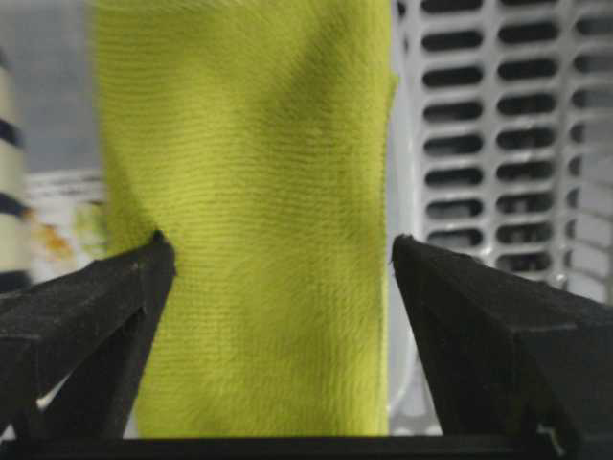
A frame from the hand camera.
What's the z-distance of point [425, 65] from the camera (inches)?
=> 9.0in
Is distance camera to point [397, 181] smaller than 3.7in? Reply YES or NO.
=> NO
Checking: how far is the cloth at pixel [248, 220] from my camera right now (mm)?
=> 149mm
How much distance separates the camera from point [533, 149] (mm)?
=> 246mm
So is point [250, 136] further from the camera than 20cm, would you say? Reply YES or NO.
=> NO
